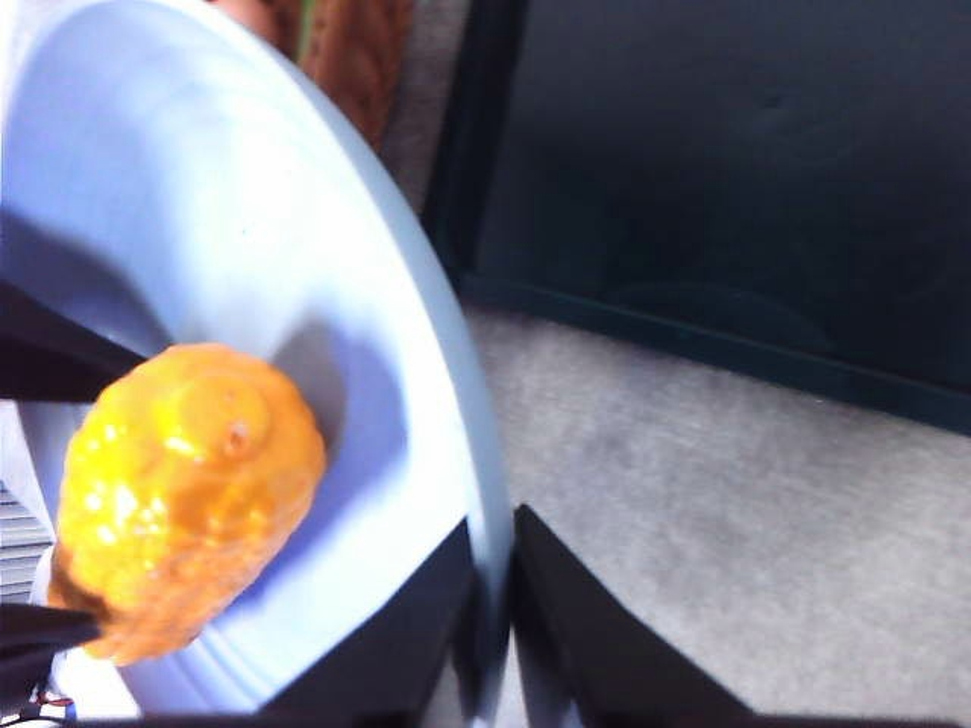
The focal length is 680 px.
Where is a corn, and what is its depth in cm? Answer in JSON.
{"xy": [184, 486], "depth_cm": 12.0}
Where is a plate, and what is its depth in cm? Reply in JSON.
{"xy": [199, 199], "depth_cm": 15.5}
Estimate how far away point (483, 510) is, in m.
0.09
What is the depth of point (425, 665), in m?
0.07
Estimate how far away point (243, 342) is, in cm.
16.0
